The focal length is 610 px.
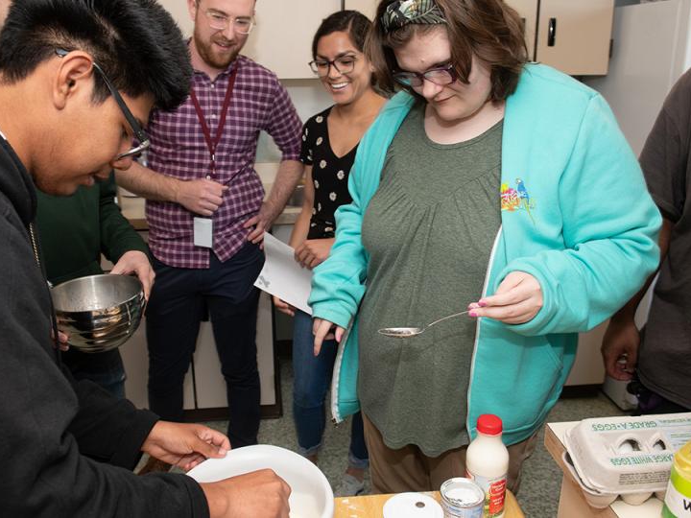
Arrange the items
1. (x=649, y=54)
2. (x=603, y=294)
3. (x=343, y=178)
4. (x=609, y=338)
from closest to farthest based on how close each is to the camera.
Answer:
(x=603, y=294)
(x=609, y=338)
(x=343, y=178)
(x=649, y=54)

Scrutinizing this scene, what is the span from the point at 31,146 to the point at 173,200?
133 centimetres

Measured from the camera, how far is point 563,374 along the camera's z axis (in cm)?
125

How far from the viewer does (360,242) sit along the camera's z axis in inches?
55.4

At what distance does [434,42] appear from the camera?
112 cm

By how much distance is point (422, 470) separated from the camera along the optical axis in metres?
1.36

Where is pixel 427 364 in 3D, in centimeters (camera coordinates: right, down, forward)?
(16, 21, 121)

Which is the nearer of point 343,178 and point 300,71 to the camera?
point 343,178

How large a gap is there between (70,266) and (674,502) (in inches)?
54.1

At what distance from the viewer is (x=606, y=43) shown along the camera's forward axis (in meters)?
2.79

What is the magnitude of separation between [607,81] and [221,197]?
1.92 m

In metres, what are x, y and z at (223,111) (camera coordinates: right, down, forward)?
(-0.42, -0.50, 2.04)

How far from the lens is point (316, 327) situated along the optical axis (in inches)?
52.0

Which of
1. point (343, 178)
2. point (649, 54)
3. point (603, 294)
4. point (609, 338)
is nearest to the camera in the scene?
point (603, 294)

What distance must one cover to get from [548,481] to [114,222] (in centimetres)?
178

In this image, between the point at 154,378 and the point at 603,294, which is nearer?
the point at 603,294

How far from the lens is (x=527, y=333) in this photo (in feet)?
3.45

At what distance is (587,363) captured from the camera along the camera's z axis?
108 inches

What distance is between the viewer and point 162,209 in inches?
82.1

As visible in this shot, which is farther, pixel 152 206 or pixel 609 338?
pixel 152 206

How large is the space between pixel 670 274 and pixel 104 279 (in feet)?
4.20

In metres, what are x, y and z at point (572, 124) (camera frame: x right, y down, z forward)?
(0.40, -0.24, 1.09)

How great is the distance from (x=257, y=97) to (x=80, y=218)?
0.84 meters
